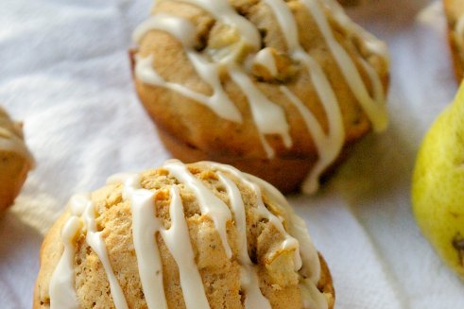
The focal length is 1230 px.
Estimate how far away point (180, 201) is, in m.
0.312
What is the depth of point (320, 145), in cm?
37.9
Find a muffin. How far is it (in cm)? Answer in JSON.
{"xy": [181, 300], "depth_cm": 30.8}
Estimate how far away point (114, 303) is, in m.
0.308
